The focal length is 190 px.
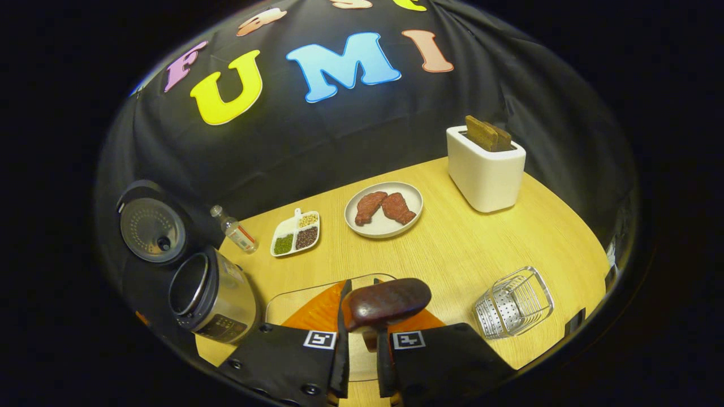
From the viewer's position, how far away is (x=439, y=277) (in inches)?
10.94

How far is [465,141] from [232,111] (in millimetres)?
788

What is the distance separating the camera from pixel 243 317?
0.748ft

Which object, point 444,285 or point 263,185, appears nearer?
point 444,285

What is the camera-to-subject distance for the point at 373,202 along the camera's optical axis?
1.640ft

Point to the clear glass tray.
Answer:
(294, 302)

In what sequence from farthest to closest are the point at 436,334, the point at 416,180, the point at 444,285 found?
the point at 416,180
the point at 444,285
the point at 436,334

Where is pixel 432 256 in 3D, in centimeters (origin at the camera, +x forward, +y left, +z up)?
(31.8, -13.8, -10.4)

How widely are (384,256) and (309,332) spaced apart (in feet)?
1.012

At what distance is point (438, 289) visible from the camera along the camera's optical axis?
25.9 cm

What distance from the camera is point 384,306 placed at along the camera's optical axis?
0.224ft

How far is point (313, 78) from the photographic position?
1.567 feet

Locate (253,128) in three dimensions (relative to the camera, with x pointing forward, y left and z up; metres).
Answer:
(0.541, 0.409, 0.346)

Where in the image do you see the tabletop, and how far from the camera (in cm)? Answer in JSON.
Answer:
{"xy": [469, 237], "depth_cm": 31.7}

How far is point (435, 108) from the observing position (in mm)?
609

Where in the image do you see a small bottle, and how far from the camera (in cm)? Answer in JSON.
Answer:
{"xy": [235, 229], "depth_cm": 44.4}

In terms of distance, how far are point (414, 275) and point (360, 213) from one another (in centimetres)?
23.5

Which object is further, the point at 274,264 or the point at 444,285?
the point at 274,264

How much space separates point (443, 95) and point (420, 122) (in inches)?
8.03

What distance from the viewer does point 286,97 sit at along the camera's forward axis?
1.656 ft
